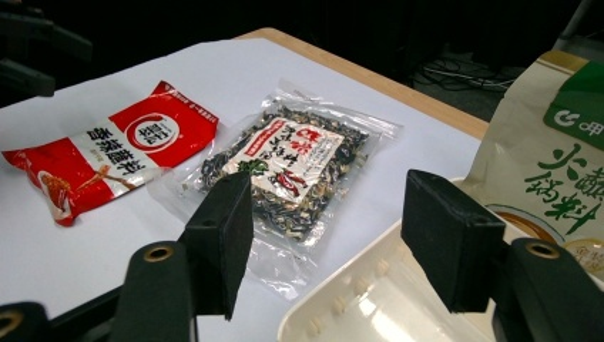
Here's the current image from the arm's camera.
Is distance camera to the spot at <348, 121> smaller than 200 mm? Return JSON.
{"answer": false}
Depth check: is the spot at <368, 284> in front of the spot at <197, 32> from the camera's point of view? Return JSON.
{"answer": true}
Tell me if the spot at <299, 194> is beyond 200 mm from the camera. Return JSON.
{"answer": true}
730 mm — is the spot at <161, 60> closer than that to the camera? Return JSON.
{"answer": true}
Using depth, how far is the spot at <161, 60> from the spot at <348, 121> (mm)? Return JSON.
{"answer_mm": 389}
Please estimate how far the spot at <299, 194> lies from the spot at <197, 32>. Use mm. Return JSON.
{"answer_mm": 1172}
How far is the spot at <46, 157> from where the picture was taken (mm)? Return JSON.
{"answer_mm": 355}
